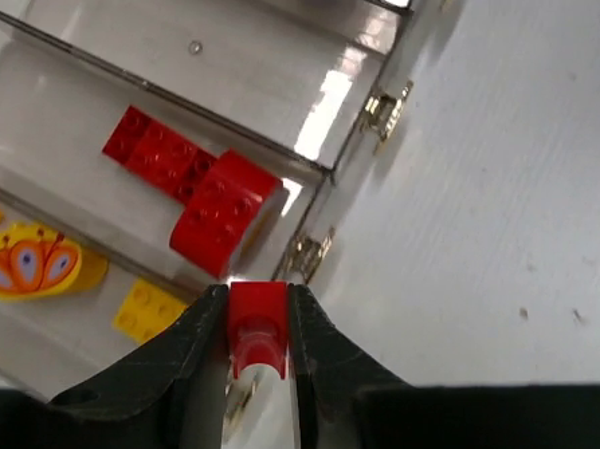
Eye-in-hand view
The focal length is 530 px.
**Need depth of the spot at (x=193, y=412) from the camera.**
9.8 cm.

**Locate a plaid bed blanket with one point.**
No plaid bed blanket in view.

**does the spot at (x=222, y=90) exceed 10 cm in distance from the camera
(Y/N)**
Y.

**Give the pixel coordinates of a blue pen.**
Can't see any blue pen.

